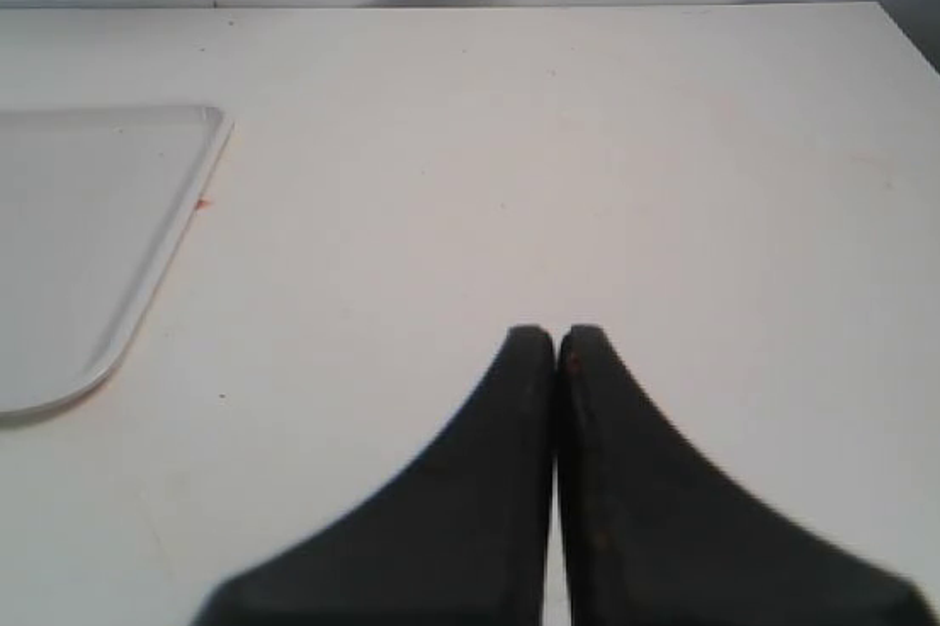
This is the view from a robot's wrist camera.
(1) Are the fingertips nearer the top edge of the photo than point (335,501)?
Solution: yes
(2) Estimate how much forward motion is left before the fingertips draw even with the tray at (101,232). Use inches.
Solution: 13.3
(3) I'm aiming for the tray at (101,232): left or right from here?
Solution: left
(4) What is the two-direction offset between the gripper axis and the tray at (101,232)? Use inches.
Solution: left: 9.6, down: 4.3
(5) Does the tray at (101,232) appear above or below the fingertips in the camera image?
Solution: above
